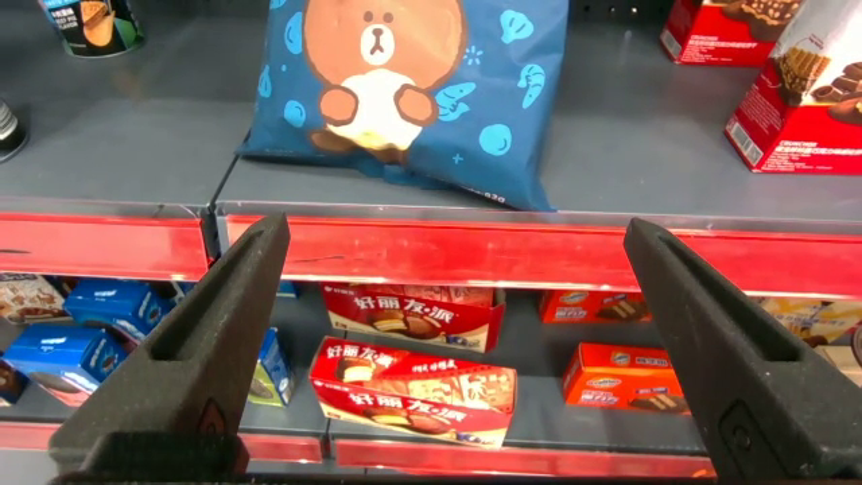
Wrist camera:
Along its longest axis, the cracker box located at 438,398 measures 227mm.
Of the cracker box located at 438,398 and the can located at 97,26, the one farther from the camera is the cracker box.
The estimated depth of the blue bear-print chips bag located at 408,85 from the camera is 209mm.
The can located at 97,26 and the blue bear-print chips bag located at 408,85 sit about 328mm from each other.
